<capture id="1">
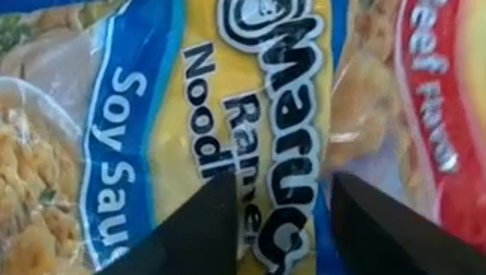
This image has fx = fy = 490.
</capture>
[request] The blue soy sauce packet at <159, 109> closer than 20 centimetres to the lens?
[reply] yes
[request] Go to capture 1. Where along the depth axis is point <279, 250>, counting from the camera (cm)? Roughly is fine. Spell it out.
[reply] ten centimetres
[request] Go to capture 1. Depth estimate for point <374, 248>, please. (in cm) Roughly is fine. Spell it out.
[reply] eight centimetres
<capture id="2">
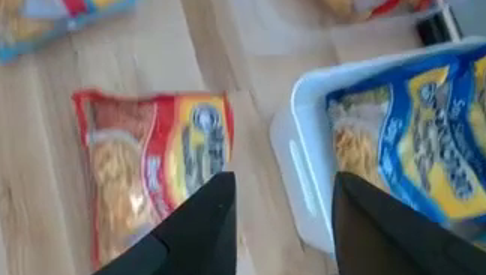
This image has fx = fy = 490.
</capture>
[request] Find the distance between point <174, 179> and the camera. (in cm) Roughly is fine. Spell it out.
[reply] thirty-six centimetres
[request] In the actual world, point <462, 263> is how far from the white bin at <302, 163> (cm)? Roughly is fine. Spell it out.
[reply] twenty-nine centimetres
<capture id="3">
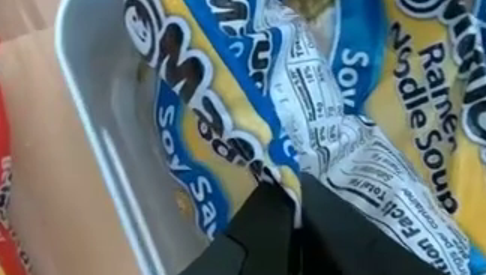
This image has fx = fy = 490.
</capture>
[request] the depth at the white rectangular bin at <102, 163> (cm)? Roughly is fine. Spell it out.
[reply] twelve centimetres
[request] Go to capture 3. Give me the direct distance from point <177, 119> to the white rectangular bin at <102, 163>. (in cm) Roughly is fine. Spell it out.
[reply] two centimetres
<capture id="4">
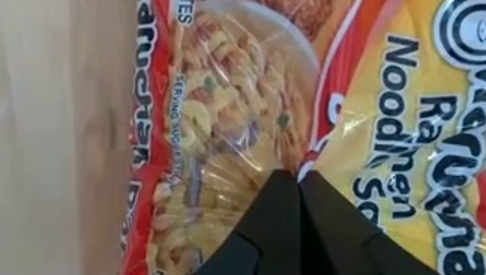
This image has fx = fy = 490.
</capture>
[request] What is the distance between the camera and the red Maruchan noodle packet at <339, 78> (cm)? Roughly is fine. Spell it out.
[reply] eleven centimetres
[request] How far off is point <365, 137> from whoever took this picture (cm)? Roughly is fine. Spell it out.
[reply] twelve centimetres
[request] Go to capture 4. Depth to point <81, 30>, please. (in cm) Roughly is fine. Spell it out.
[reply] fourteen centimetres
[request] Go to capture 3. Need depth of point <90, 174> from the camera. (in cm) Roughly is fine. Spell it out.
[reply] twenty centimetres
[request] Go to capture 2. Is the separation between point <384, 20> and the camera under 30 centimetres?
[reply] no
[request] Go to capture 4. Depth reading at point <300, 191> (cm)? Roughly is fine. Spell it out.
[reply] nine centimetres
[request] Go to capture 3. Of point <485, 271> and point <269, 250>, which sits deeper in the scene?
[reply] point <485, 271>
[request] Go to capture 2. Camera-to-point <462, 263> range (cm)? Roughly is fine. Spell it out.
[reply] seven centimetres
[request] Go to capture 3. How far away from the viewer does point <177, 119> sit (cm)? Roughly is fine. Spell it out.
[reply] twelve centimetres
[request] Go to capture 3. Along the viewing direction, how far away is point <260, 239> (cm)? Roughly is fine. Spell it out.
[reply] seven centimetres
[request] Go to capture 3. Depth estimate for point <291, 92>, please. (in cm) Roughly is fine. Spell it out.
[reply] eleven centimetres
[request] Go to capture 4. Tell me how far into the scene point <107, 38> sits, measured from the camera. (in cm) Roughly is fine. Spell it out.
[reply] fourteen centimetres
